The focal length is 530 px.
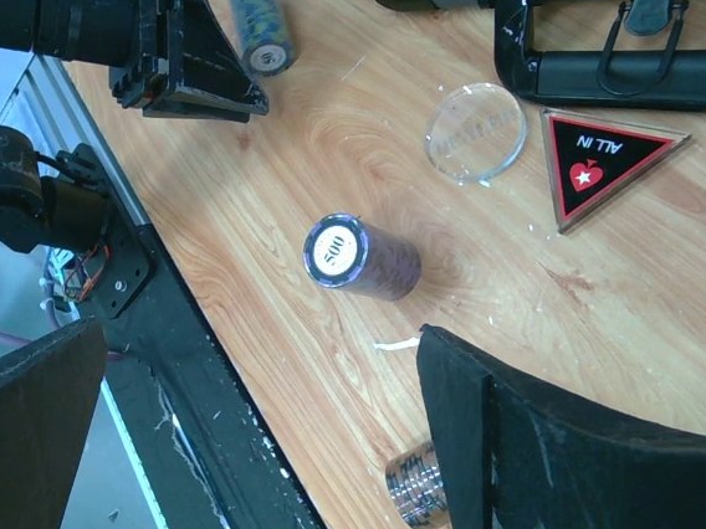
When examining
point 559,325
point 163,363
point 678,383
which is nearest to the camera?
point 678,383

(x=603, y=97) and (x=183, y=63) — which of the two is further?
(x=183, y=63)

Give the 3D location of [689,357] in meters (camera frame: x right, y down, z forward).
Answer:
(0.149, 0.042, 0.260)

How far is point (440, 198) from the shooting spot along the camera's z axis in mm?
332

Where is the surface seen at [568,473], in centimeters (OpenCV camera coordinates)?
(2.8, 2.8, 7.4)

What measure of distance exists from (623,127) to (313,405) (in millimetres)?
235

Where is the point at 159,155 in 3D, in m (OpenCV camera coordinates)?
(-0.178, -0.100, 0.473)

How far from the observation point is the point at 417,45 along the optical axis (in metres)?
0.358

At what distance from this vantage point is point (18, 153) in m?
0.391

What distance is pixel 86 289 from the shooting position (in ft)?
1.588

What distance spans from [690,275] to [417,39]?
0.694 ft

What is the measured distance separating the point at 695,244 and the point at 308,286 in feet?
0.702

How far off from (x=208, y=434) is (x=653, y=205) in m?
0.316

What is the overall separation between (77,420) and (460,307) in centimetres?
23.1

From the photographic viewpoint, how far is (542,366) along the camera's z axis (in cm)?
28.8

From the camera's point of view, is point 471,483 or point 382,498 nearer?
point 471,483

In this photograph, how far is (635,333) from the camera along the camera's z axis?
0.271m

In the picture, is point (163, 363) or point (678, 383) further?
point (163, 363)

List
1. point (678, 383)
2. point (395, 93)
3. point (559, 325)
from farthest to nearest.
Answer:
1. point (395, 93)
2. point (559, 325)
3. point (678, 383)

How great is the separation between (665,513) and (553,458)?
20 millimetres

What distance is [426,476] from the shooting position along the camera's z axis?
266mm

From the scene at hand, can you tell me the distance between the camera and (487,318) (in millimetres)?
305

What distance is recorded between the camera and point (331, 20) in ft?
1.307
